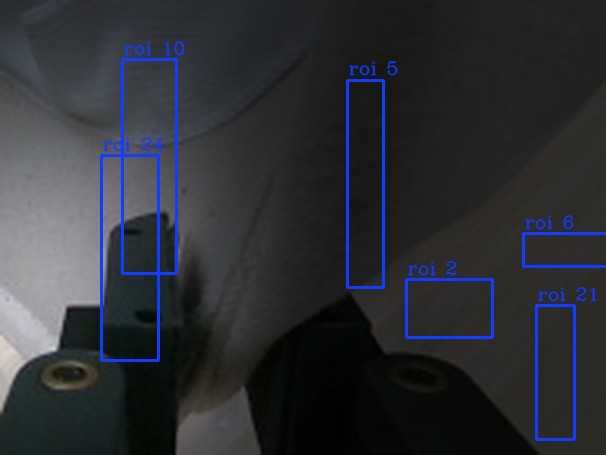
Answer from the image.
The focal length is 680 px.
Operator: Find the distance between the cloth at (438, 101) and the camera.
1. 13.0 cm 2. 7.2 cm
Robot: 2
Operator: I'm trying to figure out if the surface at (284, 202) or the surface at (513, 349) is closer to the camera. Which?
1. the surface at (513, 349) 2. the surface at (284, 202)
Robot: 2
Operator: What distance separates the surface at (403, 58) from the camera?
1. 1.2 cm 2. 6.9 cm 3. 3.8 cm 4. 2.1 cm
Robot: 2
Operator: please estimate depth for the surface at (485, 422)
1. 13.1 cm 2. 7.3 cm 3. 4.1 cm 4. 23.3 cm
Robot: 2
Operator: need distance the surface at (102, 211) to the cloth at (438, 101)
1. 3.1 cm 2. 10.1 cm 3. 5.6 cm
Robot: 2
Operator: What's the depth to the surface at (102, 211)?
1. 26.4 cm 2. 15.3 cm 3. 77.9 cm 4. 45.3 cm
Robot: 2
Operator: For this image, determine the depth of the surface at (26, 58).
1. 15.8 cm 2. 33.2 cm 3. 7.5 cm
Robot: 1
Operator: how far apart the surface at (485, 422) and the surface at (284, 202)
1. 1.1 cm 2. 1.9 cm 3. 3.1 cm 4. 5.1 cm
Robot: 3
